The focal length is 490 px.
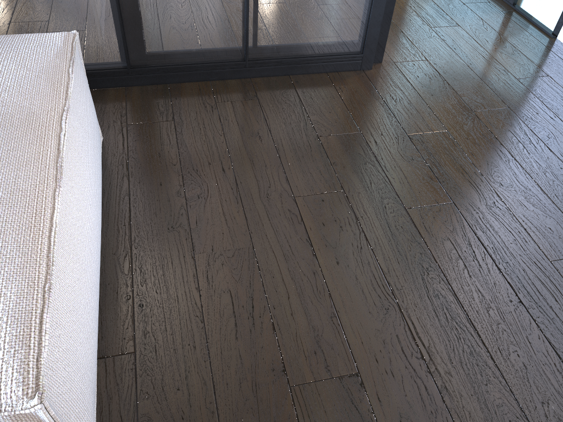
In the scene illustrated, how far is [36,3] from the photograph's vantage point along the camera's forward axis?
4.87ft

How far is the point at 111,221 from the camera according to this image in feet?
4.20

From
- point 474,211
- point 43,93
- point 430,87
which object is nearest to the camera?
point 43,93

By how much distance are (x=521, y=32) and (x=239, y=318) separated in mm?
1982

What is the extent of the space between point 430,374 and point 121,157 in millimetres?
1036

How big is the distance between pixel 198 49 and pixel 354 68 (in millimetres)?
608

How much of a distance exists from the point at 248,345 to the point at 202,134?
0.77m

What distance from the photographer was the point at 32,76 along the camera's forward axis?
3.53ft

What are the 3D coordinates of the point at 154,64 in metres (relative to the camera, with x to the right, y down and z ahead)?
(-0.45, -0.53, 1.71)

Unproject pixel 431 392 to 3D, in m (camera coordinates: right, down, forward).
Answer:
(0.31, 0.37, 1.00)

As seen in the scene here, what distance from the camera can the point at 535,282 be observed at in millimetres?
1222

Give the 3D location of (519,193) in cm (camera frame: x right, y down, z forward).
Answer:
(71, -6, 146)

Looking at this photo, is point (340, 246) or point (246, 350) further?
point (340, 246)

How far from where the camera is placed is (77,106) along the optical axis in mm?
1116

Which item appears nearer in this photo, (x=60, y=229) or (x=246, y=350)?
(x=60, y=229)

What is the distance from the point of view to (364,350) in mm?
1060

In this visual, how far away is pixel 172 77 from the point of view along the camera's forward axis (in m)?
1.75

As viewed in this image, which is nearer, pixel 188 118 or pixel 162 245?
pixel 162 245

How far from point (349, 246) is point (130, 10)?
104 cm

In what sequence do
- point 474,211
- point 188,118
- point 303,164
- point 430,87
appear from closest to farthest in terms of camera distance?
point 474,211 → point 303,164 → point 188,118 → point 430,87

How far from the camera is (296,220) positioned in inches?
52.1

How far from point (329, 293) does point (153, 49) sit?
1067 mm

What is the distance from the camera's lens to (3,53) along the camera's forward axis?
113 centimetres
